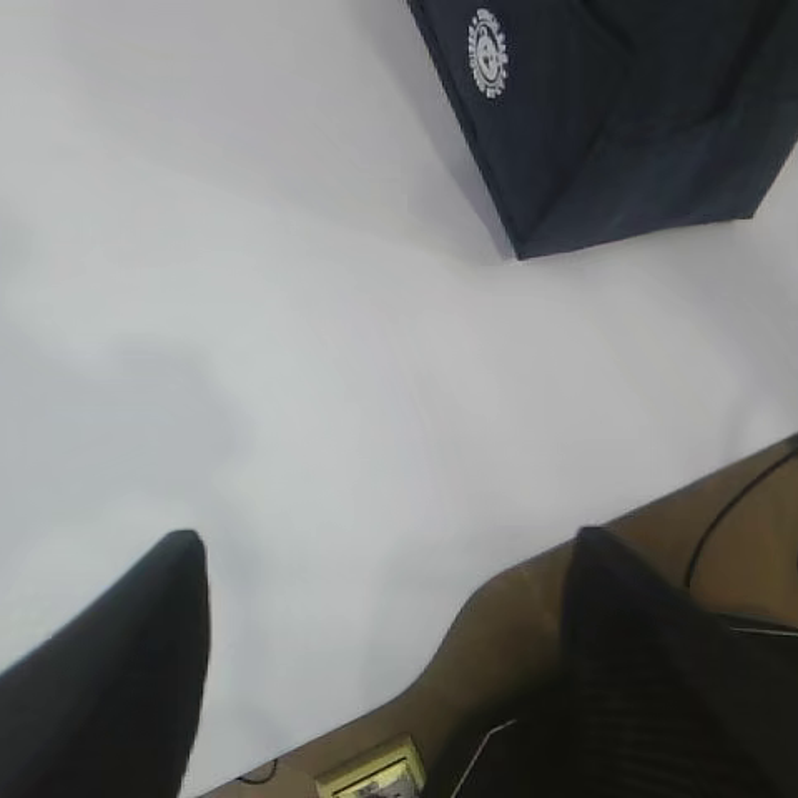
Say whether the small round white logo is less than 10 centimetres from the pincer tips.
nope

